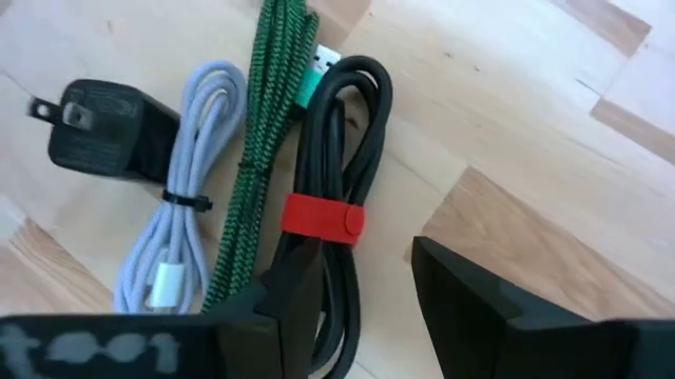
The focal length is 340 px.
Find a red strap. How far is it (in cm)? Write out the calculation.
Pixel: (321, 219)
Opposite edges: (282, 209), (363, 227)
Size in the image = sqrt((363 - 282)**2 + (227 - 209)**2) = 83 px
Actual size ~ 2.9 cm
Distance from the camera = focal length * actual size / size in the image = 340 * 2.9 / 83 = 11.9 cm
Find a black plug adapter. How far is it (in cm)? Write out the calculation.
Pixel: (100, 133)
Opposite edges: (92, 174), (110, 82)
Size in the image = sqrt((110 - 92)**2 + (174 - 82)**2) = 94 px
Actual size ~ 3.2 cm
Distance from the camera = focal length * actual size / size in the image = 340 * 3.2 / 94 = 11.6 cm
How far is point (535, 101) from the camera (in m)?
0.135
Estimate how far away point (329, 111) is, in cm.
13.1
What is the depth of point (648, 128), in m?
0.129
